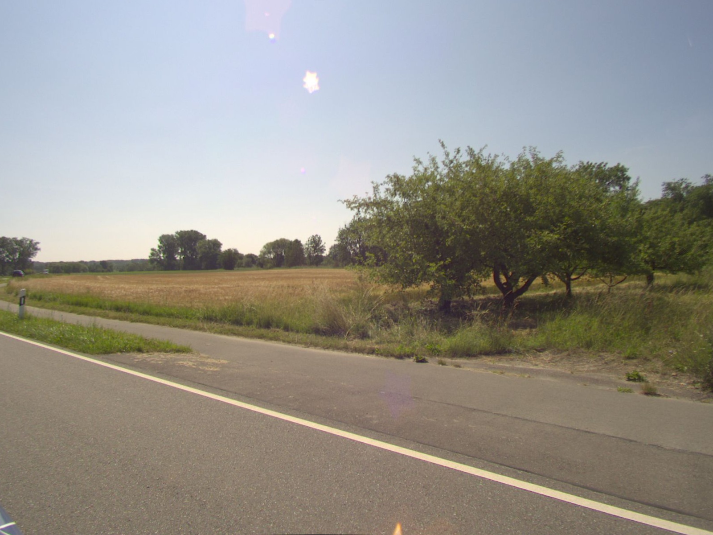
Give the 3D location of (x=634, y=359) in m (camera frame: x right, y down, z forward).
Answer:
(5.02, 1.61, 8.48)

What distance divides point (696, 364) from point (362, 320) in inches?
241

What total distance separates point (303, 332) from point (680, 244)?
69.4ft

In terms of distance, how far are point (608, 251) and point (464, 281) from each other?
5.04m

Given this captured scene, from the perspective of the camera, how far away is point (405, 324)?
10581mm

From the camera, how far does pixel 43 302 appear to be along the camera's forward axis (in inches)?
945

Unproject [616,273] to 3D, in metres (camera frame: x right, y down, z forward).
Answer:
(10.55, 0.25, 19.04)

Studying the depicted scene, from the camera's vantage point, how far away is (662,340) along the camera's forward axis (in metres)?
8.96

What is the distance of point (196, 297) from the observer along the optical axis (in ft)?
69.8

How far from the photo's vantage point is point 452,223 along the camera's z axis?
11889 mm

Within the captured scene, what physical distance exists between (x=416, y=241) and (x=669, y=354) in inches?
263

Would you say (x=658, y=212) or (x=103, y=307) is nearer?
(x=103, y=307)

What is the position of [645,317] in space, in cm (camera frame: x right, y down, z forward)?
(633, 107, 1030)

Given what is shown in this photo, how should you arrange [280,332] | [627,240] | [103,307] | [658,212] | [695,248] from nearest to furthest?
1. [280,332]
2. [627,240]
3. [103,307]
4. [695,248]
5. [658,212]

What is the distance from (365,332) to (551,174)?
747 centimetres

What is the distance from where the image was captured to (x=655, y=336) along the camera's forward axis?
30.0ft

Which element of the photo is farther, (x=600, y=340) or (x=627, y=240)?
(x=627, y=240)

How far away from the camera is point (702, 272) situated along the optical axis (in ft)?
72.6

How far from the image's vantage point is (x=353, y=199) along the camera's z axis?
49.5ft

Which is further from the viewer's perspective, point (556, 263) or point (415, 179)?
point (415, 179)

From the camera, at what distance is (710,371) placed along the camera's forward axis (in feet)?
21.9

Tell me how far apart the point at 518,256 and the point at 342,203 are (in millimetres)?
5779

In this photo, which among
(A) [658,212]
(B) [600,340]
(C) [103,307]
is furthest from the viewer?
(A) [658,212]
